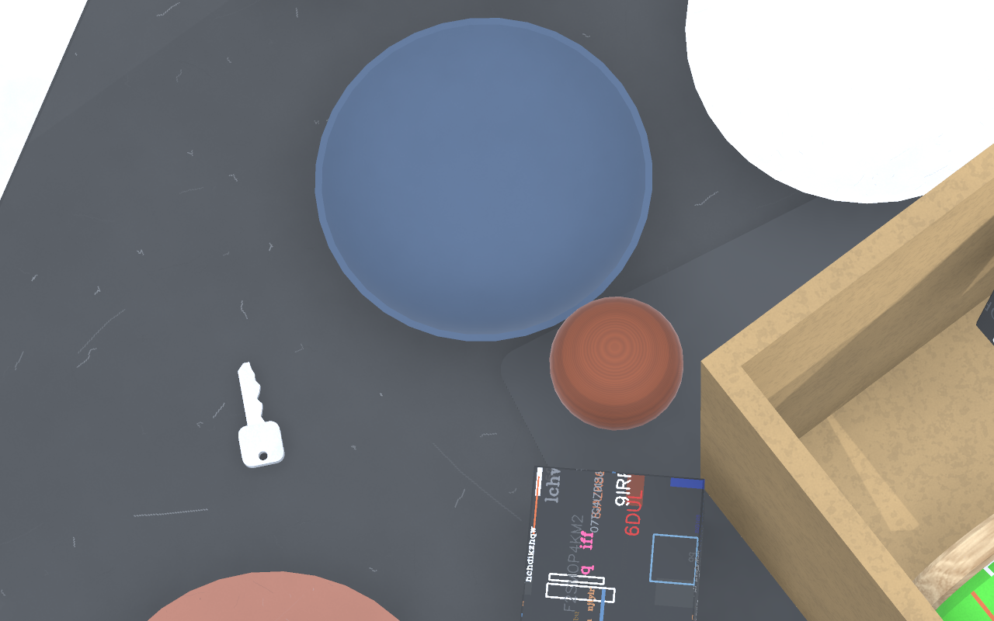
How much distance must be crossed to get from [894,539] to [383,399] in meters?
0.228

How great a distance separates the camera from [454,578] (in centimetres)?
142.5

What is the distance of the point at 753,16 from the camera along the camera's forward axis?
147.2 cm

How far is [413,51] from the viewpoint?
1.461 m

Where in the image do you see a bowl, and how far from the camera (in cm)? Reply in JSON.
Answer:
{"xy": [483, 179], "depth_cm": 146.5}

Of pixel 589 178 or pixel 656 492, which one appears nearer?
pixel 656 492

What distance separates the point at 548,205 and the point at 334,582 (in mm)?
192

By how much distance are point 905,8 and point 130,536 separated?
41.0cm

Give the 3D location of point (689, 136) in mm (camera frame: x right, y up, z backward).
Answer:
(85, 77, -1469)

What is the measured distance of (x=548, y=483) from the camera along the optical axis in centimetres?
135.0

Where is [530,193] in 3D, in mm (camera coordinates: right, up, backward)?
(14, 51, -1463)

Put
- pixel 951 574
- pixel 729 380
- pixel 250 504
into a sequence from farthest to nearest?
pixel 250 504 → pixel 951 574 → pixel 729 380

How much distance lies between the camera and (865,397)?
143.0cm

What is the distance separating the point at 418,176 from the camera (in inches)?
57.78

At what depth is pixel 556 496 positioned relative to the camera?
4.423 feet

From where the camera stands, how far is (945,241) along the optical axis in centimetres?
127.0

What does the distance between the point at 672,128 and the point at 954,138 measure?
4.86 inches
